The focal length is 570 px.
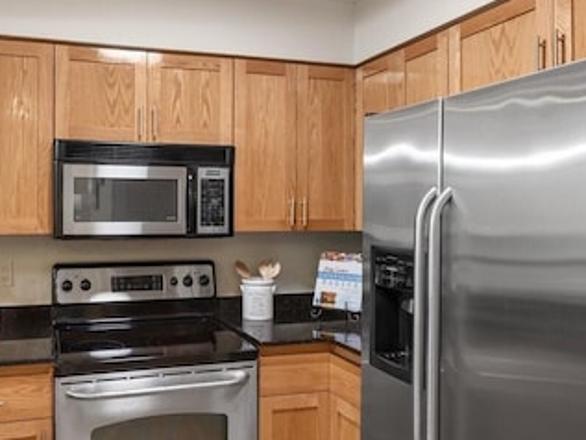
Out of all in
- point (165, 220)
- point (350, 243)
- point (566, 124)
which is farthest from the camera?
point (350, 243)

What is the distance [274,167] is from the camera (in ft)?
8.67

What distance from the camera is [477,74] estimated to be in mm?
2134

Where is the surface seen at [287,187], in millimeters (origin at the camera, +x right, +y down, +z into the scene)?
(-39, -149, 2673)

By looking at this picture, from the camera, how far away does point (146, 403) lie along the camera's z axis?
6.46ft

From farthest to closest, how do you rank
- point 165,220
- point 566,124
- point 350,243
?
point 350,243 → point 165,220 → point 566,124

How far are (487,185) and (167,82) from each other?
4.98 feet

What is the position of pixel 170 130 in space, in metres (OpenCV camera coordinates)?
(-0.53, -0.39, 2.41)

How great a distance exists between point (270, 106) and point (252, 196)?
42cm

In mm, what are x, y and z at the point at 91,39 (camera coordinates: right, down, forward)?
(-822, -736, 2229)

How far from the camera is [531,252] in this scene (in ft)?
4.07

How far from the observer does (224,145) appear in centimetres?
251

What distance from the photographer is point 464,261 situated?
1.39m

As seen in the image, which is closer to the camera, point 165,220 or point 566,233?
point 566,233

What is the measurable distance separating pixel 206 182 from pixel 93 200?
483mm

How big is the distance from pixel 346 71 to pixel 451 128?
145 cm

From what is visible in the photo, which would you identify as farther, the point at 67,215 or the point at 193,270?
the point at 193,270

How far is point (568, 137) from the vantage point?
117 cm

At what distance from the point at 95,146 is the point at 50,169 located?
20 cm

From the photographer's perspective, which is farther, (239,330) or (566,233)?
(239,330)

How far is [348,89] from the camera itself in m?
2.81

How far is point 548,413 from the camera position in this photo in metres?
1.22

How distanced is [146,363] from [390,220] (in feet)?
3.19
